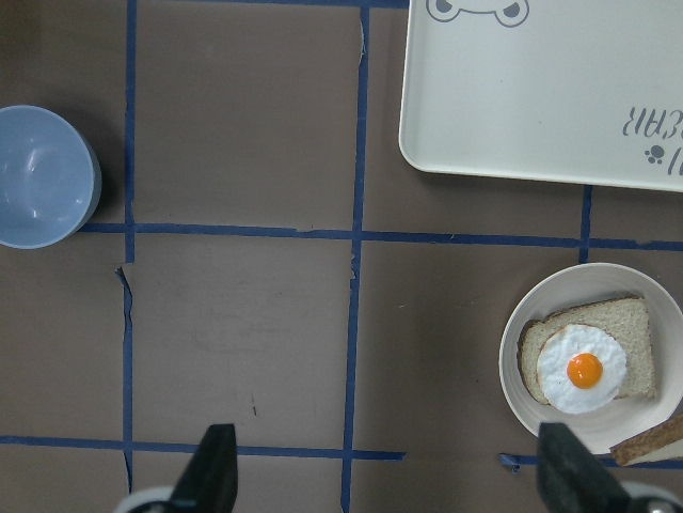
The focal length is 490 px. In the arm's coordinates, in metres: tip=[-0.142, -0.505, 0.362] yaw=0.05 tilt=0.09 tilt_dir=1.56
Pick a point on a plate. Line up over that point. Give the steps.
Plate: at (511, 354)
Where the gripper would land: (357, 304)
Gap right in the image ≈ 0.158 m
Gap up in the image ≈ -0.053 m
Image right, in the arm's axes = (cos(yaw), sin(yaw)) = (cos(0.05), sin(0.05)) = (0.999, 0.050)
Image up, in the arm's axes = (-sin(yaw), cos(yaw)) = (-0.050, 0.999)
Move = gap right × image right + gap up × image up = 0.158 × (0.999, 0.050) + (-0.053) × (-0.050, 0.999) = (0.160, -0.045) m
Target = tip + move = (-0.142, -0.505) + (0.160, -0.045) = (0.018, -0.550) m
Distance to move = √(0.160² + (-0.045)²) = 0.166 m
Lined up before the move (within 0.02 m)? 0.166 ≥ 0.02, so no
